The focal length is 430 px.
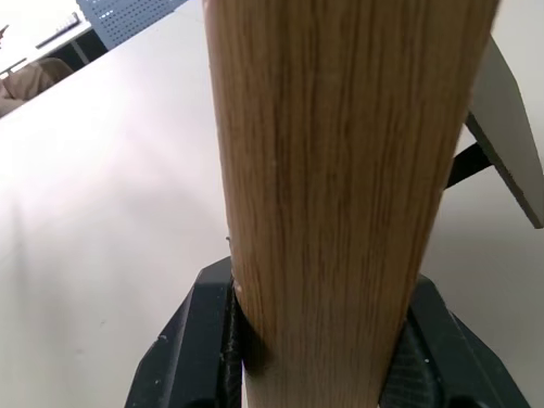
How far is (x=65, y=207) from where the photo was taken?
31.0 centimetres

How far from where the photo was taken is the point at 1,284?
0.875 ft

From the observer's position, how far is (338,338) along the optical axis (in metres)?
0.068

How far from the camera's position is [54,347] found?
0.204m

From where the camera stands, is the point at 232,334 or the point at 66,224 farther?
the point at 66,224

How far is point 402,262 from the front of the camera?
6.0cm

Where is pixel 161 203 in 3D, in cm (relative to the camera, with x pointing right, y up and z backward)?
(-6.8, 0.0, -26.2)

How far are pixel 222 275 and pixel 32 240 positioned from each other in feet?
0.892

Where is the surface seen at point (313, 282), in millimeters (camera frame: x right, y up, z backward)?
(6, -11, -62)

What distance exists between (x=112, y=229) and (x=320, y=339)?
223 mm

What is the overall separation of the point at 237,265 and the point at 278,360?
0.068 ft

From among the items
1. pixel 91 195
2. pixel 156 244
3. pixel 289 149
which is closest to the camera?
pixel 289 149

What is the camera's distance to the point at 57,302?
0.756ft

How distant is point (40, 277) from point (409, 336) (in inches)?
9.95

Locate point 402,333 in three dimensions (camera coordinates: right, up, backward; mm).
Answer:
(21, -21, -68)

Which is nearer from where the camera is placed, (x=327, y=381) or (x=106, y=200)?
(x=327, y=381)

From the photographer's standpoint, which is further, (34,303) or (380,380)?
(34,303)

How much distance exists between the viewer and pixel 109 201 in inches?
11.45

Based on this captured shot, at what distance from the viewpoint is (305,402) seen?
0.080 m

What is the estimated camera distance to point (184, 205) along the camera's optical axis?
25.0 cm

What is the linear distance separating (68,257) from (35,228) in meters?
0.068

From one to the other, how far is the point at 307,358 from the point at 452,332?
0.076 ft

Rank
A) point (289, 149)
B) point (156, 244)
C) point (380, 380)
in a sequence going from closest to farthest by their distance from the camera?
point (289, 149) < point (380, 380) < point (156, 244)
